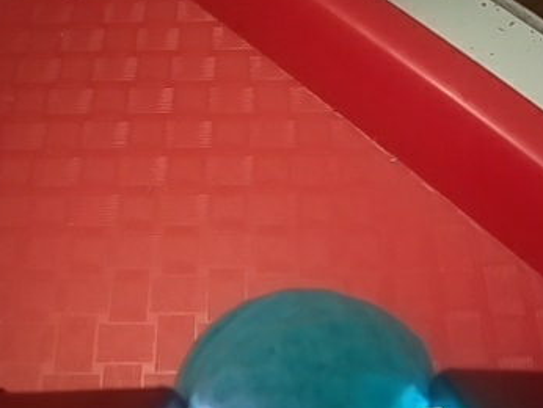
In the real scene, the surface at (487, 264) and the surface at (47, 226) are separated by 8.5 cm, point to point.
The camera's distance to the surface at (160, 223) comes out to 10.1 cm.
The distance from the camera to the surface at (487, 264) is 9.7 cm.
The camera's distance to the surface at (319, 283) comes out to 9.6 cm.
Checking the surface at (102, 25) against the surface at (47, 226), the farther from the camera turns out to be the surface at (102, 25).
The z-distance from the camera to the surface at (212, 82) is 11.5 cm.
In this image, the depth of the surface at (171, 51) is roughly 11.8 cm.
